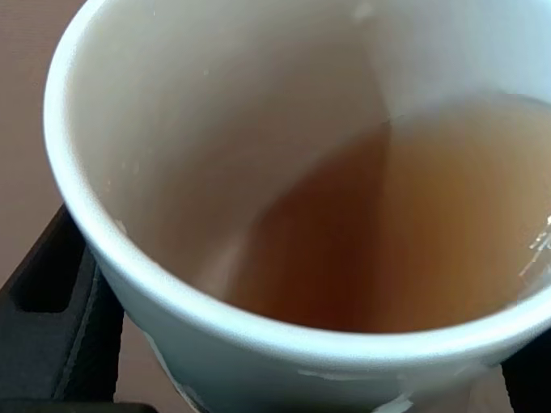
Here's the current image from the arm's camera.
I'm checking: pixel (x=22, y=299) further than 0.1 meters from the camera?

No

How far away from the viewer does pixel (x=392, y=10) sit, in meters? Digits only.

0.100

Tell me if pixel (x=297, y=132) is nearer to the camera than 0.2 meters.

Yes

